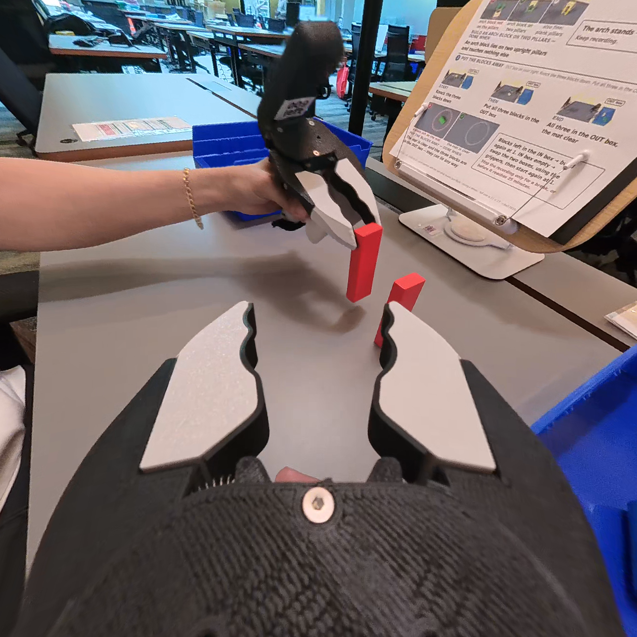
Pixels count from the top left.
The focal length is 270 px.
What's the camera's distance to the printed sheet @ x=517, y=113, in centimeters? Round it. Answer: I'd estimate 33cm.
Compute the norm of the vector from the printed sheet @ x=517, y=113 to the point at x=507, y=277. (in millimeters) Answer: Best guess: 212mm.
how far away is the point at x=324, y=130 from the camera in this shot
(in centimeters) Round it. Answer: About 29cm.
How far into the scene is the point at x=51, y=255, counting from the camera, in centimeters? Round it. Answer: Roughly 38cm from the viewpoint.
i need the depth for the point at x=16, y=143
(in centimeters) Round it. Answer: I'd estimate 259cm.
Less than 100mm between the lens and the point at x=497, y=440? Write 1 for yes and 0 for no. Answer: 1
